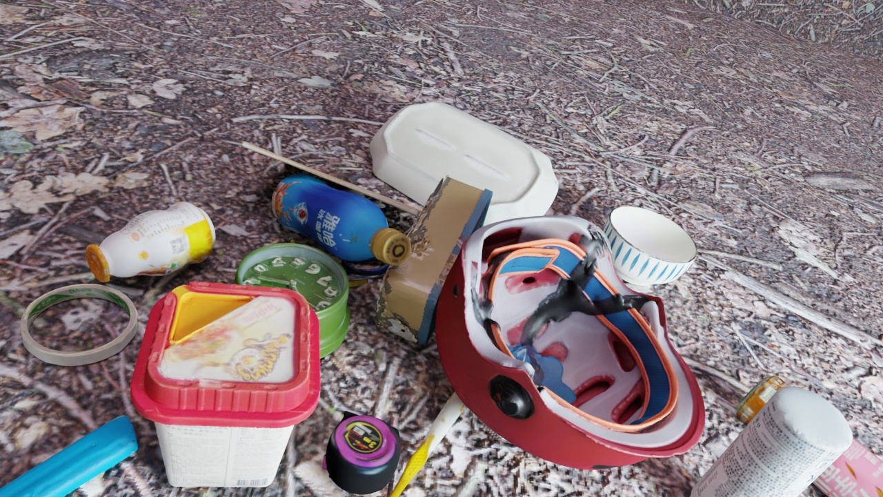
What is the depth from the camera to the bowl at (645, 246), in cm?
80.8
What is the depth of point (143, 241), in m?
0.56
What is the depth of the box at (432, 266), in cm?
65.1
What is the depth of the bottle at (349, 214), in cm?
63.4
